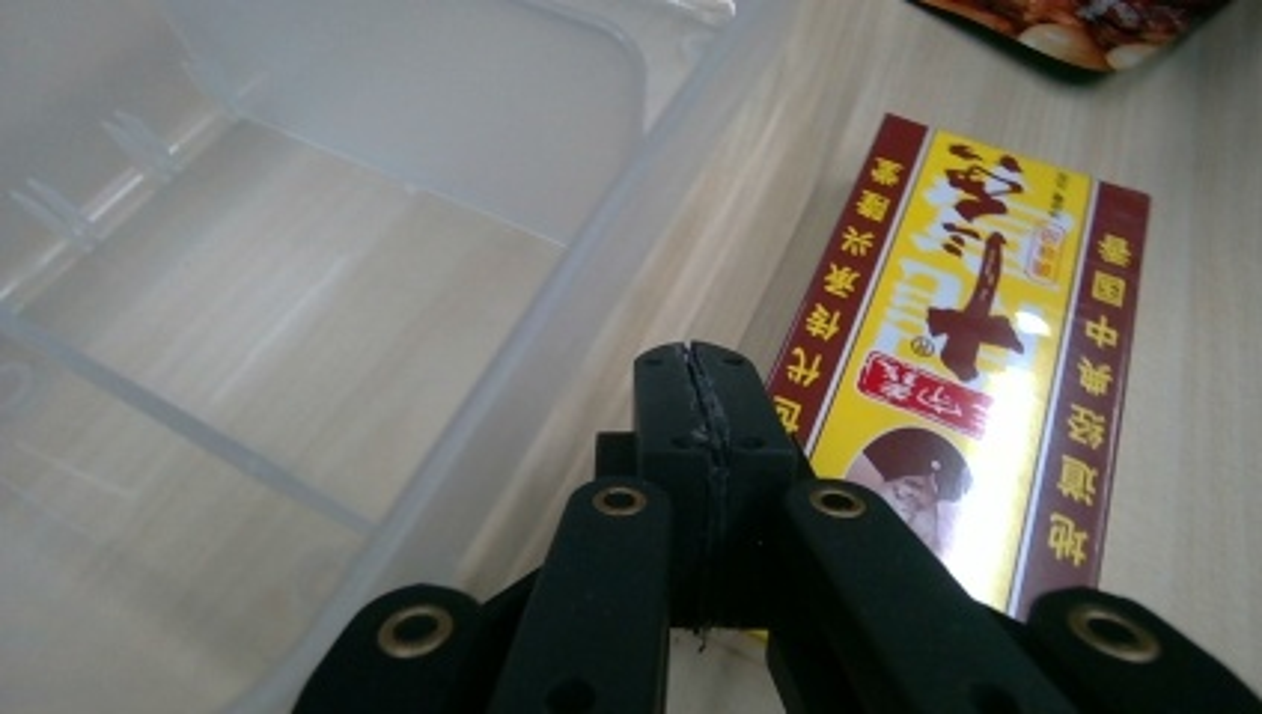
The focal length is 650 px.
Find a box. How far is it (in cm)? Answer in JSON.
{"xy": [947, 379], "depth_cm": 11.5}
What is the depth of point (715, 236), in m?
0.162
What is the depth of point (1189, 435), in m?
0.136
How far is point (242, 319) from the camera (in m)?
0.151
